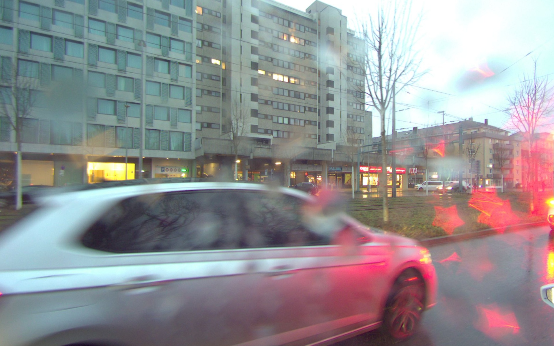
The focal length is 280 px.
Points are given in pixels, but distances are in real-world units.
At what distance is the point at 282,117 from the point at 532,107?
4645 cm

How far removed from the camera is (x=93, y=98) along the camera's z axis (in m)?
31.3

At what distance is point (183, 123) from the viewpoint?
36.1 m

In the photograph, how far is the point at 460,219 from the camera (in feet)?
29.6

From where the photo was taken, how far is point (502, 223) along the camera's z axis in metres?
8.64

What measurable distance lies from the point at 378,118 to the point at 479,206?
393 inches

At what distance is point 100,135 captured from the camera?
1252 inches

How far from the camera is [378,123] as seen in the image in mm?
8076

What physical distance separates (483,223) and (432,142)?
28.9 metres

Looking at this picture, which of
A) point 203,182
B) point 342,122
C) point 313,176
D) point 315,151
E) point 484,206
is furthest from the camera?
point 342,122

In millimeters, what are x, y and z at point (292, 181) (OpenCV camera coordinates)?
(2457, 1139, 52021)

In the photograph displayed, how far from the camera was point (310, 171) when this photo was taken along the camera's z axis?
54.2 meters

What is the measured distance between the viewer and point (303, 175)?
5269cm

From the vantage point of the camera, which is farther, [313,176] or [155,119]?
[313,176]

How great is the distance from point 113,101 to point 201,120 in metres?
17.9

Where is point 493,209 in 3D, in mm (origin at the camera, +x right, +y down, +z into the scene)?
(9490, 1469, 12586)

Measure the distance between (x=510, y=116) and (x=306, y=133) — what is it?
47575 mm

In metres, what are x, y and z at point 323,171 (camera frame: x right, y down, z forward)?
(7.46, -0.56, 48.35)

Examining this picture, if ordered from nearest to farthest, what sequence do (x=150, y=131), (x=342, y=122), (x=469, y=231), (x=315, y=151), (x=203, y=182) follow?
(x=469, y=231)
(x=150, y=131)
(x=315, y=151)
(x=203, y=182)
(x=342, y=122)

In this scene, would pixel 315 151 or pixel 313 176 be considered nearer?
pixel 315 151

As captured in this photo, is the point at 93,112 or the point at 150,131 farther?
the point at 150,131

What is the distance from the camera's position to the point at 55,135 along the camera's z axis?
97.5ft

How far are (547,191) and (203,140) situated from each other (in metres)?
31.3
